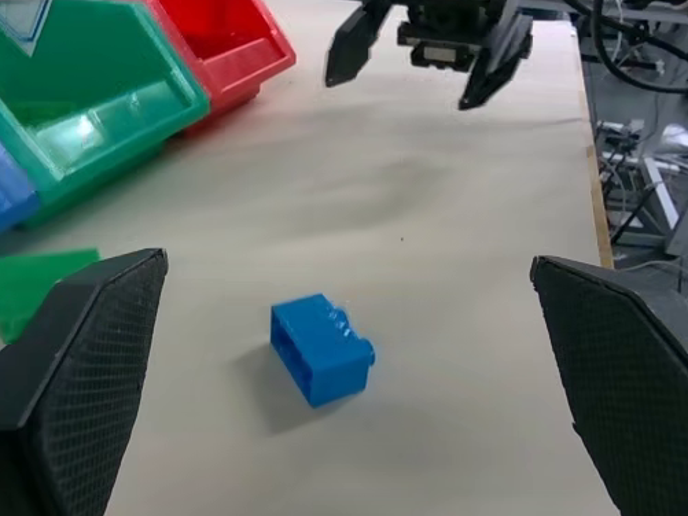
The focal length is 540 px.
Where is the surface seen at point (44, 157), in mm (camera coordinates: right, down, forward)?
(-114, -38, 196)

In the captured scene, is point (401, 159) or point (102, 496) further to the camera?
point (401, 159)

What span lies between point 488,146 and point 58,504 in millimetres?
317

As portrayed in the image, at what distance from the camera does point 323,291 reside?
0.202 m

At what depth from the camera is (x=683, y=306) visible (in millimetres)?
74

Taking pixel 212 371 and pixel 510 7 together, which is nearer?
pixel 212 371

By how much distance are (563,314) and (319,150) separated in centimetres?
23.9

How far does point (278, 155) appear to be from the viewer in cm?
30.6

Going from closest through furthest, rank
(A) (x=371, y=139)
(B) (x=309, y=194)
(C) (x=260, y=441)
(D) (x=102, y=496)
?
(D) (x=102, y=496) → (C) (x=260, y=441) → (B) (x=309, y=194) → (A) (x=371, y=139)

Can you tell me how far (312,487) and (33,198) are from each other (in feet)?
0.465

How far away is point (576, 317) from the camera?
0.089 m

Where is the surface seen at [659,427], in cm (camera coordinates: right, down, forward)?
(3.8, 2.1, 6.8)

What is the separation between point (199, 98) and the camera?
11.28 inches

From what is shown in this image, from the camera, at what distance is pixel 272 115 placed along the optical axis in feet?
1.182

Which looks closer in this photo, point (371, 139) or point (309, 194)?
point (309, 194)

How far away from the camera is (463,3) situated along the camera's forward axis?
0.961ft

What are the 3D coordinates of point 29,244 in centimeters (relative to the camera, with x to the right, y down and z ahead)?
(-13.0, -0.5, 21.4)

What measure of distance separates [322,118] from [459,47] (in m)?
0.099

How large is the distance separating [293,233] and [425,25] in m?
0.165

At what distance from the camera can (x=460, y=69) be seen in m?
0.324

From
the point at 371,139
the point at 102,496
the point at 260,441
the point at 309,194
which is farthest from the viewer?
the point at 371,139

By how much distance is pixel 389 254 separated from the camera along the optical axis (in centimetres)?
22.8

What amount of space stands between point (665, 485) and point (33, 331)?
80mm
